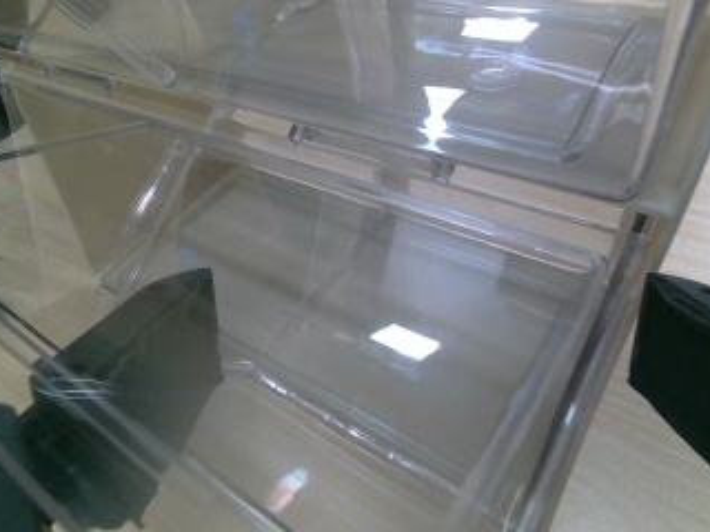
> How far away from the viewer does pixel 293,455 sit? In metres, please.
0.201
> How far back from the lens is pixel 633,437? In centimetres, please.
18.0
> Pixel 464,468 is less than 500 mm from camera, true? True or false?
True
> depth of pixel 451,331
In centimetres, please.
22.6
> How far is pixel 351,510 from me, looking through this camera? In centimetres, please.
18.3
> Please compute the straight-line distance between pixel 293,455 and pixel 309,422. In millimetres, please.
15
